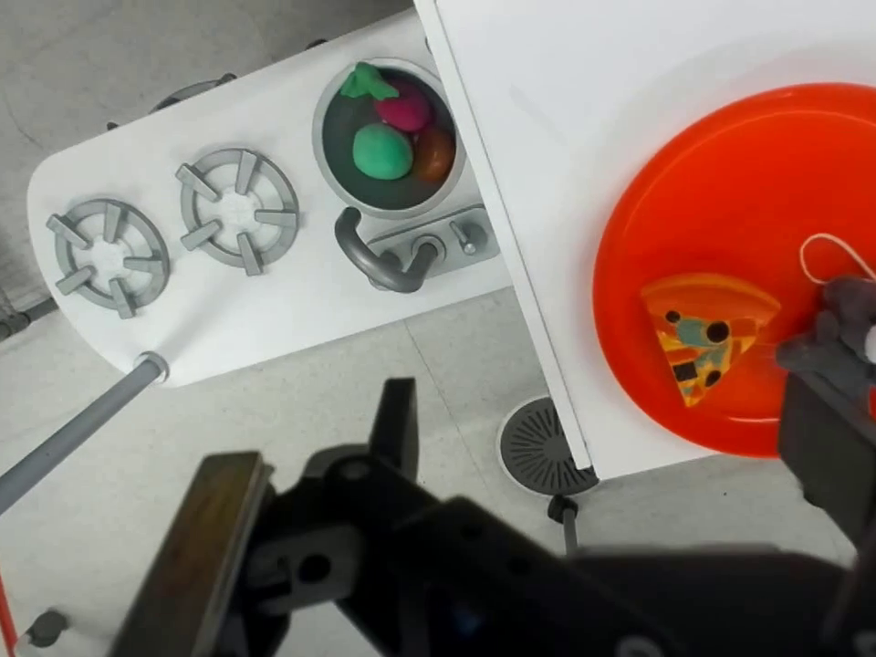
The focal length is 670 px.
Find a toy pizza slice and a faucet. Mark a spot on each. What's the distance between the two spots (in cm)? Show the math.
Toy pizza slice: pixel (711, 313), depth ≈ 32.3 cm
Faucet: pixel (394, 279), depth ≈ 59.0 cm
Difference in the image plane ≈ 19.1 cm
Depth difference = 59.0 - 32.3 = 26.7 cm
Total distance = √(difference in the image plane² + depth difference²) = √(19.1² + 26.7²) = 32.8 cm
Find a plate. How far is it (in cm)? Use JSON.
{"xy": [820, 158], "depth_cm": 30.9}
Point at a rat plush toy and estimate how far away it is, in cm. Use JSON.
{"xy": [857, 345], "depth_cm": 30.6}
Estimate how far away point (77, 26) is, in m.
1.16
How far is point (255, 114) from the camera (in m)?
0.72
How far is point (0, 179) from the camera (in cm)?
127.1
